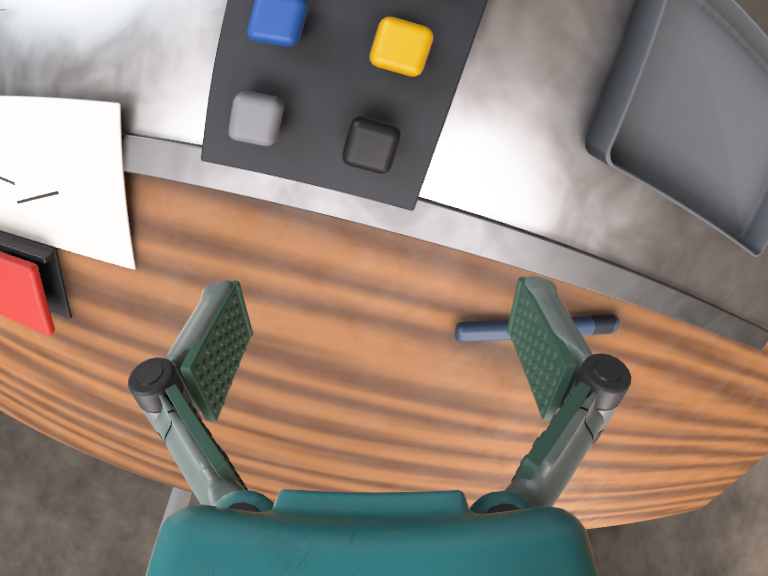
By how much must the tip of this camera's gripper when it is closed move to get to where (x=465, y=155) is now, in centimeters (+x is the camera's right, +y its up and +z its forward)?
(5.5, 9.3, 10.3)

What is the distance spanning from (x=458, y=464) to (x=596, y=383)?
16.76 inches

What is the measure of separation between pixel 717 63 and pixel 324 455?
0.564 metres

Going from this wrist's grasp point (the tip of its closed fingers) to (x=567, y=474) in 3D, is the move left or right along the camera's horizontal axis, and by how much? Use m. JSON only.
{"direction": "right", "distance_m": 0.044}

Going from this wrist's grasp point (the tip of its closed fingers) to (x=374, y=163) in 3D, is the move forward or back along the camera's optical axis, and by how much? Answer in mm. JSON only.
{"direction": "forward", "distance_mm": 75}

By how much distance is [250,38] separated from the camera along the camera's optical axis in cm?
17.2

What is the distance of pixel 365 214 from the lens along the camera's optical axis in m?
0.257

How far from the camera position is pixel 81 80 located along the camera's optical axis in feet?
0.641

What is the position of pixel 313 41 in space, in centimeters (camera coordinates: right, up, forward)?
(-4.1, 14.4, 19.2)

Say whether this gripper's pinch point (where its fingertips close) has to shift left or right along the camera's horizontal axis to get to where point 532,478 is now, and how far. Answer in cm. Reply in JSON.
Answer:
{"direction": "right", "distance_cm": 3.4}

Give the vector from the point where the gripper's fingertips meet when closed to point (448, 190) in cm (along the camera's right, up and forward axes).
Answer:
(4.5, 7.2, 11.7)

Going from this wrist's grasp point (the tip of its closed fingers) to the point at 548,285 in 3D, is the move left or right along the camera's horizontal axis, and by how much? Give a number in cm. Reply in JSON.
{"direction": "right", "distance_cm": 5.7}

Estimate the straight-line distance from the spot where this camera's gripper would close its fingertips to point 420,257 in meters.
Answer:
0.159

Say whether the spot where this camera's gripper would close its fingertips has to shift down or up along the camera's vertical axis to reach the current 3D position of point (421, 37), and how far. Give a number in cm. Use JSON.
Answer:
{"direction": "up", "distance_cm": 13.6}

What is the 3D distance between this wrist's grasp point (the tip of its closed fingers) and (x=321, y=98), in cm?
14.6

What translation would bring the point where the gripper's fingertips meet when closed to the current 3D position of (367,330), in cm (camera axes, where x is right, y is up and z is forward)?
(-1.2, -3.0, 19.3)

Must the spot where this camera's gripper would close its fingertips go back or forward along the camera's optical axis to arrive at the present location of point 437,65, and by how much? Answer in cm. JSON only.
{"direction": "forward", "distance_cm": 6.4}

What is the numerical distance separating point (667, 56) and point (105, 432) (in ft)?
2.548

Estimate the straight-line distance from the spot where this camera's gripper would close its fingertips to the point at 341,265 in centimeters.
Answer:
16.2

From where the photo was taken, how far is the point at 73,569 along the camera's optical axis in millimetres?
1042
